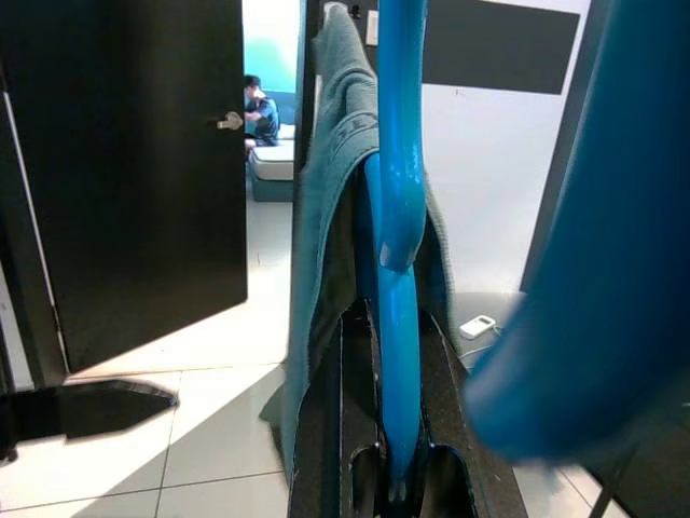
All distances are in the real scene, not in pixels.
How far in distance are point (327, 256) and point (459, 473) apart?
70 millimetres

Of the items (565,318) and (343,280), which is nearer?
(565,318)

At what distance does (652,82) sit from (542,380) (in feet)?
0.154

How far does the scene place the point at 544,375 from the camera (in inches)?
2.86

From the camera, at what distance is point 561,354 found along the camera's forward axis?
71mm

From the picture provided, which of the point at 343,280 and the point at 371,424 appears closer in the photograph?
the point at 371,424

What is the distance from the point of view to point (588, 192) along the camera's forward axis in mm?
64

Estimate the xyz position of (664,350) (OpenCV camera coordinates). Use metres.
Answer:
(0.047, 0.014, 0.063)

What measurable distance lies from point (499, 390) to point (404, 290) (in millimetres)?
25

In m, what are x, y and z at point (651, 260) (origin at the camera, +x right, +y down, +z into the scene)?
(0.043, 0.001, 0.060)

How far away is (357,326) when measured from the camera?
0.085m

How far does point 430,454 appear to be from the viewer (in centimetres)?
6.6

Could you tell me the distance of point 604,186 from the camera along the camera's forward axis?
0.203ft

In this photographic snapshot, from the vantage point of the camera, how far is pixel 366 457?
0.213 feet

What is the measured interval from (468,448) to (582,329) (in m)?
0.026

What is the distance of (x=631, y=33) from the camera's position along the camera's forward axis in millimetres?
57

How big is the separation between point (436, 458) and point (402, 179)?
42 millimetres

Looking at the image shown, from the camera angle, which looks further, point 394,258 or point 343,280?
point 343,280

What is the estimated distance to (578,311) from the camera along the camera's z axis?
68mm

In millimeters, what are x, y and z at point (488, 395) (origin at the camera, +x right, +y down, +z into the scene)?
(25, 25, 76)
